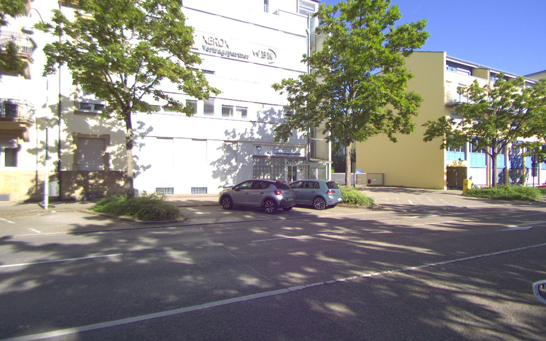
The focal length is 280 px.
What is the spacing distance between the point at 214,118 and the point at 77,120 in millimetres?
8116

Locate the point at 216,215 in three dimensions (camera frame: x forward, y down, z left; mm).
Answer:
(11370, 1761, 2288)

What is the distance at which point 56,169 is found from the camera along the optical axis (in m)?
16.0

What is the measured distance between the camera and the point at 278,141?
72.6ft

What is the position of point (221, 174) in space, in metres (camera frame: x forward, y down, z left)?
(20.32, 0.25, 3.69)

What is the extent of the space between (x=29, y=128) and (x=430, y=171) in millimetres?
35189

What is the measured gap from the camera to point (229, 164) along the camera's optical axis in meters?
20.6

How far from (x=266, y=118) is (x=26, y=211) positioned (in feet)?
49.5

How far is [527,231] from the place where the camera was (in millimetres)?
7745

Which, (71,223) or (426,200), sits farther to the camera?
(426,200)

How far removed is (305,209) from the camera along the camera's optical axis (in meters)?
13.3

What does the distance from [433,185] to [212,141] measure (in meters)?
25.2

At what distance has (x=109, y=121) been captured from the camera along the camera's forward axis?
17309mm

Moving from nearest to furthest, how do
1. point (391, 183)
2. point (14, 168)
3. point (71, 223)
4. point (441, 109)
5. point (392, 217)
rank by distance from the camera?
1. point (71, 223)
2. point (392, 217)
3. point (14, 168)
4. point (441, 109)
5. point (391, 183)

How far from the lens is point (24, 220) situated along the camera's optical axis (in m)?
9.78

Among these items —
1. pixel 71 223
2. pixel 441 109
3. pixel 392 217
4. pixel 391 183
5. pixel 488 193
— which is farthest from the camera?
pixel 391 183

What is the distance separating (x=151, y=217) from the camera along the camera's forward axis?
9997mm

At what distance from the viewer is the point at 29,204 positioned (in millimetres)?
13815

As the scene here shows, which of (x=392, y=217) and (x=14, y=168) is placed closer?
(x=392, y=217)

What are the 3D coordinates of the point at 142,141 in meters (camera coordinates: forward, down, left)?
(18.16, -1.77, 8.38)

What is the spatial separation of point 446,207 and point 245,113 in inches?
561

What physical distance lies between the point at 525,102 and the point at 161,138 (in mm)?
26061

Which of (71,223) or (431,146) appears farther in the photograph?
(431,146)
